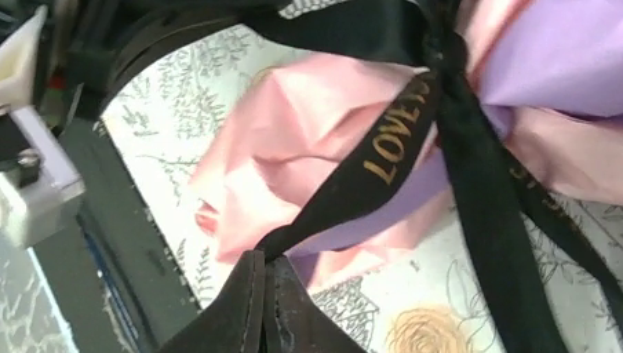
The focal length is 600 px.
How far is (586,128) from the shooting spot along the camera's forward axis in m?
0.192

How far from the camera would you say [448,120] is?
21.5cm

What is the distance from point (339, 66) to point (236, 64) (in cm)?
11.7

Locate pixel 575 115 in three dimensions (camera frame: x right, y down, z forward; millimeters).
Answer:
(83, -19, 196)

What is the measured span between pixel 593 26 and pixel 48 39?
0.560 ft

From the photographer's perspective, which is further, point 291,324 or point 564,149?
point 564,149

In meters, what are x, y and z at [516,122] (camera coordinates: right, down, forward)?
(0.070, -0.019, 0.211)

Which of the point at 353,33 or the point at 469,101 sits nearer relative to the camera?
the point at 469,101

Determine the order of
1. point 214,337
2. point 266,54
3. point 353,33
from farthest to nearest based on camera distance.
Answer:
point 266,54 → point 353,33 → point 214,337

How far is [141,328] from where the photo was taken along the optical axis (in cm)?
37.7

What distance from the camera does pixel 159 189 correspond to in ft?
1.212

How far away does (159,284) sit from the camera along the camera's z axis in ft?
1.211

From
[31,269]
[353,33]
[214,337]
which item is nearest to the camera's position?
[214,337]

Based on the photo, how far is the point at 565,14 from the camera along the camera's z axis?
0.167 meters

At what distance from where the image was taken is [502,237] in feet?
0.719

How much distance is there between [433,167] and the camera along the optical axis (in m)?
0.221

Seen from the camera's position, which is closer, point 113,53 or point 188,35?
point 113,53

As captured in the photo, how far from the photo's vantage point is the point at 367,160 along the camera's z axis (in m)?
0.182

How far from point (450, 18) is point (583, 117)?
0.058m

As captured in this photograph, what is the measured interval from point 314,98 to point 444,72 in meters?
0.050

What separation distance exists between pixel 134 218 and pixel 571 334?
0.261 meters

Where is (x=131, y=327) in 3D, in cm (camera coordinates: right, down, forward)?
(-11.8, 9.9, 38.1)

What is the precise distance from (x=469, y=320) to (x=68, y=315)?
0.288 metres
